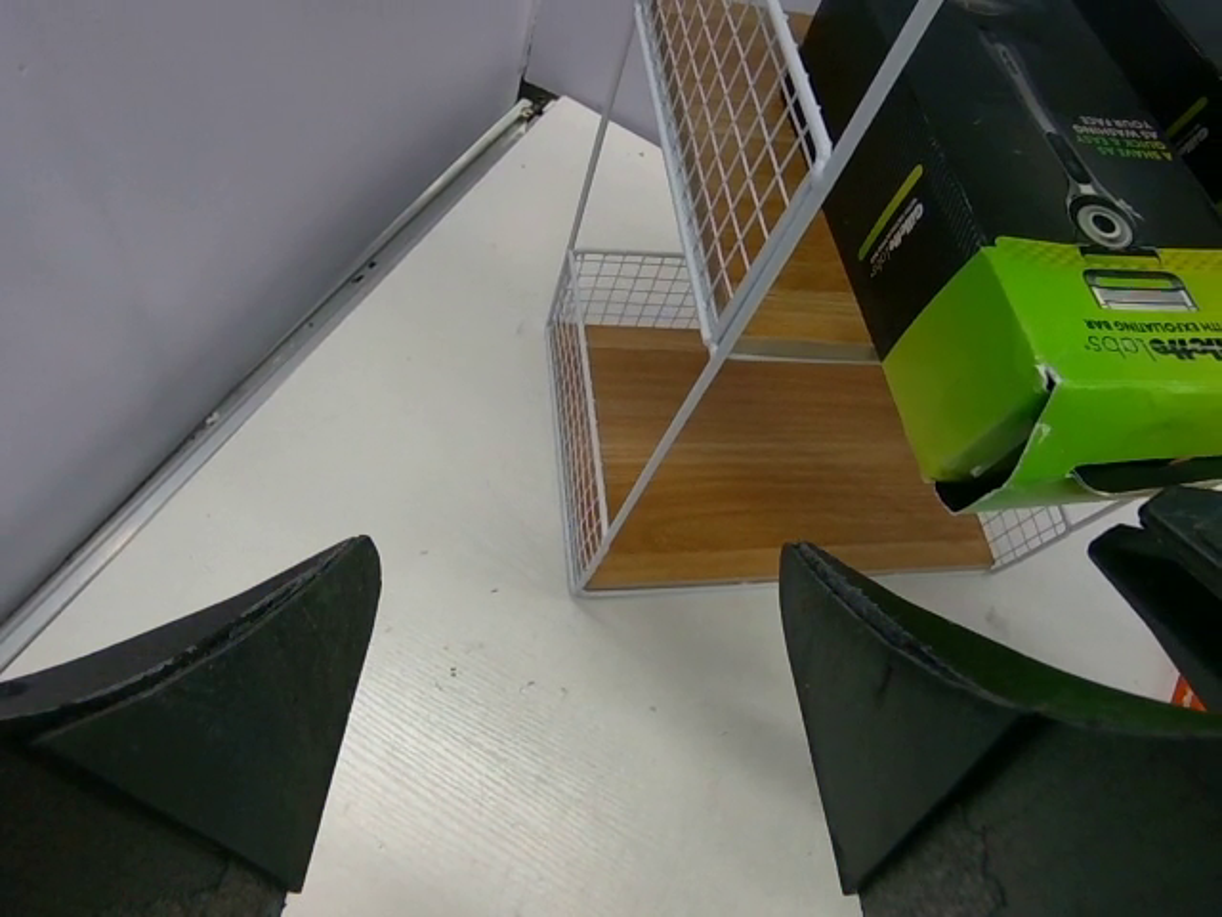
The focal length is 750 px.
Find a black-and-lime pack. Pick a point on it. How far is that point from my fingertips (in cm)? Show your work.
Where the fingertips would meet: at (581, 553), depth ≈ 14.9 cm
Black-and-lime pack: at (1028, 239), depth ≈ 20.1 cm
Ahead = object depth - fingertip depth = 20.1 - 14.9 = 5.2 cm
Right of the fingertips ≈ 11.9 cm
Down from the fingertips ≈ -7.9 cm
Total distance = √(ahead² + right² + down²) = √(5.2² + 11.9² + (-7.9)²) = 15.2 cm
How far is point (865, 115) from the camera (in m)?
0.163
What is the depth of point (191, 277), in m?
0.405
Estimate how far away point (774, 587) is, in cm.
47.8
